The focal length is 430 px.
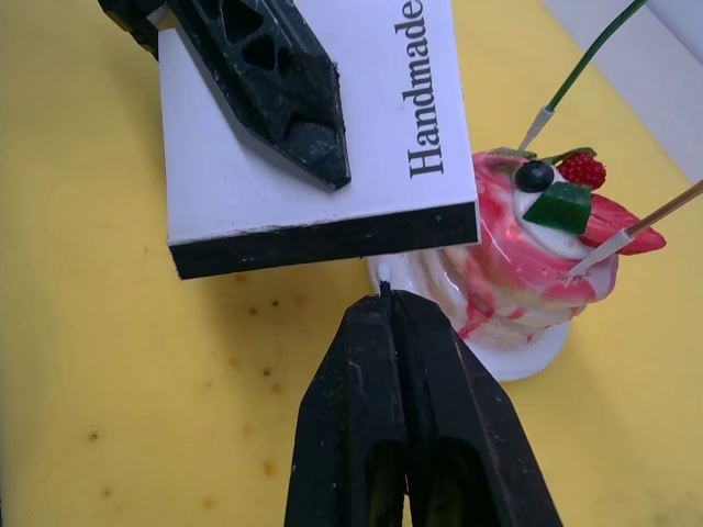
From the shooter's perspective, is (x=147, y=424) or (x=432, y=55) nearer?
(x=432, y=55)

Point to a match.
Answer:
[386,288]

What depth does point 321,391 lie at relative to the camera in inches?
2.71

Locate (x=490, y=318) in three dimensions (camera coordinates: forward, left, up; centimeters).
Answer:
(19.8, -6.5, -2.6)

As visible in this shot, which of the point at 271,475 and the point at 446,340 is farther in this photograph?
the point at 271,475

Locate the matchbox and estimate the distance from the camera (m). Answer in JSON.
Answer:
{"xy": [374, 165], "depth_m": 0.105}

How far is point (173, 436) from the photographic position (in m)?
0.169

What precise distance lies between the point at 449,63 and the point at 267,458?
159 mm

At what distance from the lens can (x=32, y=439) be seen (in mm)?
155

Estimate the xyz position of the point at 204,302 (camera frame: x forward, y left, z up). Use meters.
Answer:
(0.197, 0.066, -0.018)

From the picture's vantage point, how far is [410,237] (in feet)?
0.353

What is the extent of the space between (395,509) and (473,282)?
14.0 centimetres

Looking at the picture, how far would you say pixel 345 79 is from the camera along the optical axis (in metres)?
0.108

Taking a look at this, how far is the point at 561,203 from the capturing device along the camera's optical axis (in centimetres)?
16.5

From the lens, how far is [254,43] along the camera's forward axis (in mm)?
107

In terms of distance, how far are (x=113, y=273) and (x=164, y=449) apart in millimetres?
79

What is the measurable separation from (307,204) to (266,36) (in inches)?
1.68

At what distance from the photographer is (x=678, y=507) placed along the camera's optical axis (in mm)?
234

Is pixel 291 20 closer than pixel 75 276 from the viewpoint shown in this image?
Yes
